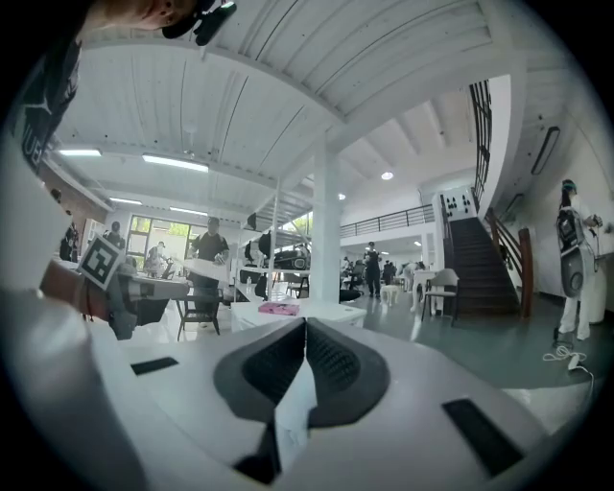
**Distance of the spot at 195,204 from the lens, in centimetres? Round it. Just the number.**
337

**How far from the camera would you say the spot at 268,278 is, in centimetres? Round it. Just the number.**
132

**Camera distance of the spot at 290,269, in centimetres? Round it. Just the number.**
154

**How far does the camera sit from the spot at 207,126, in centimetres? Round it. Just the number.**
140

**Which is further off, the spot at 253,315 or the spot at 266,285?**
spot at 266,285

**What distance separates the spot at 195,204 from the spot at 268,278, in centimetres? Round it. Just the number.**
380

